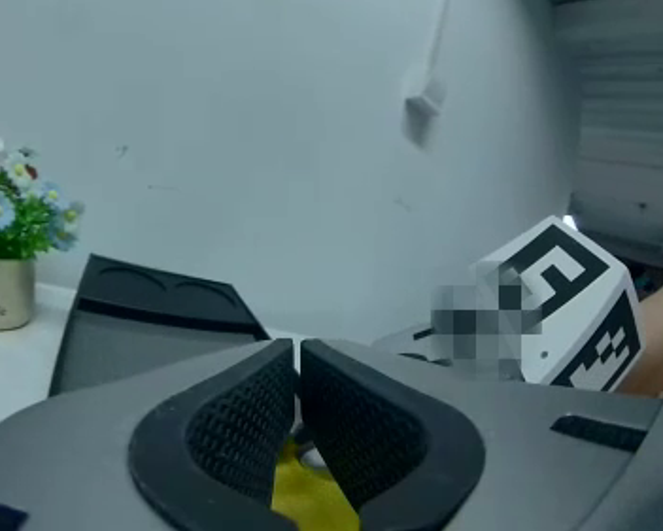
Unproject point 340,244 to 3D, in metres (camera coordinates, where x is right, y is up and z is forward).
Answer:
(0.021, 0.043, 0.607)

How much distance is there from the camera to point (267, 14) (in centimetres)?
34.8

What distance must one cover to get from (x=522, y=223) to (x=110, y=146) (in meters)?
1.56

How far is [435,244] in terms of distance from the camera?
82.5 centimetres

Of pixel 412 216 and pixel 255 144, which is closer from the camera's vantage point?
pixel 255 144

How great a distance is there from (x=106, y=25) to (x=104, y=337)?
1.338ft

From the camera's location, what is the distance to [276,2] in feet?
1.14

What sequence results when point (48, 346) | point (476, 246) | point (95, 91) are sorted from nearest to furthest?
point (48, 346) → point (95, 91) → point (476, 246)

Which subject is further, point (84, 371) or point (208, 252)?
point (208, 252)

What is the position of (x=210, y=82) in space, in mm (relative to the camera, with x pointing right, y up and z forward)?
(-180, 273, 346)

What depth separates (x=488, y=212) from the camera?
98.6 centimetres

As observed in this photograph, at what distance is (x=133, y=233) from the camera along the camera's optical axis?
0.36m

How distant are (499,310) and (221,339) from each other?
10.48 inches

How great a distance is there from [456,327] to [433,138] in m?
0.66

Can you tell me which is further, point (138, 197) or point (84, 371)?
point (138, 197)

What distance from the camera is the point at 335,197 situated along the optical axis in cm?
55.8

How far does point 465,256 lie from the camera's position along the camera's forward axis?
0.96 metres

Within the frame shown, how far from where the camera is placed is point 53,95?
228 mm

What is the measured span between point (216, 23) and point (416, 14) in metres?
0.51

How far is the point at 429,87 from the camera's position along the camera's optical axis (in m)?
0.56

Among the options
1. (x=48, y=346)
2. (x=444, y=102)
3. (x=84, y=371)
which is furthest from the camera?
(x=444, y=102)

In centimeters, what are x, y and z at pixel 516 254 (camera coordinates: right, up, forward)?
(10.5, 0.3, 15.2)

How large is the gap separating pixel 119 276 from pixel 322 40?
0.51 metres
